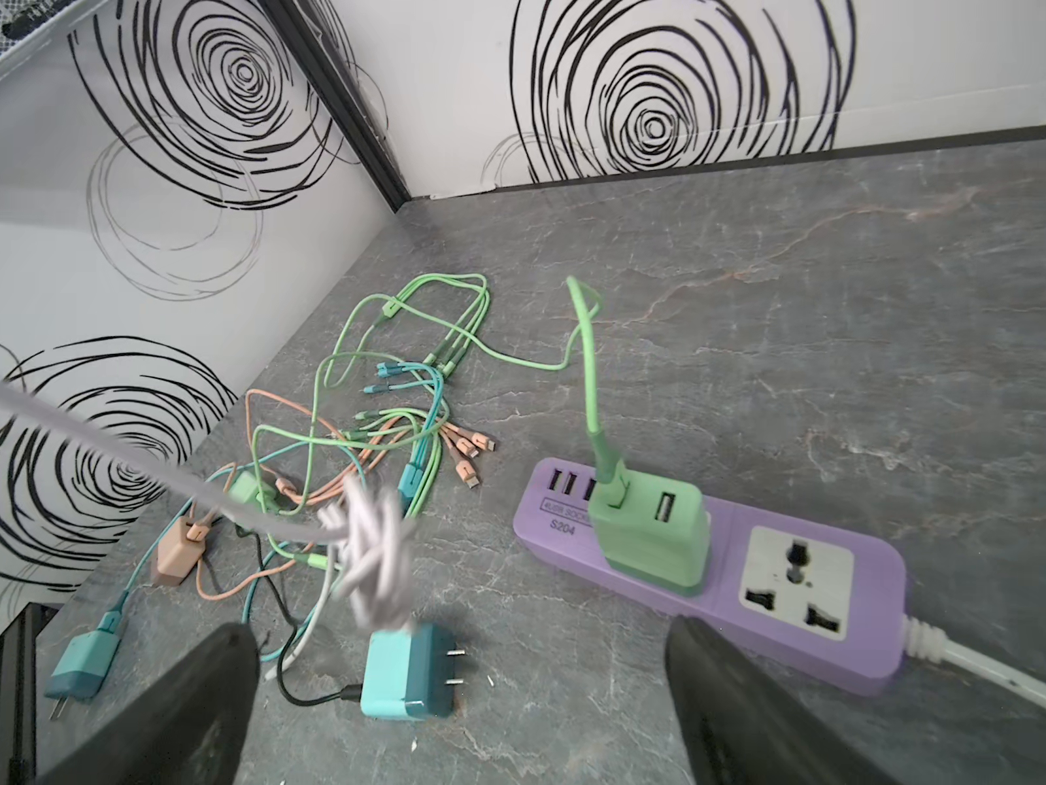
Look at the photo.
Operator: Give your best guess for how wide the plug @ 410,666 is. I need it in centimetres. Answer in JSON.
Robot: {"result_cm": 5.0}
Operator: How far does the green adapter @ 646,511 lie from the point of view of this shot in centimetres? Answer in JSON.
Robot: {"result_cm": 17.2}
Operator: How far back from the lens is the purple power strip in centimetres? Answer in JSON.
Robot: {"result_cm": 15.4}
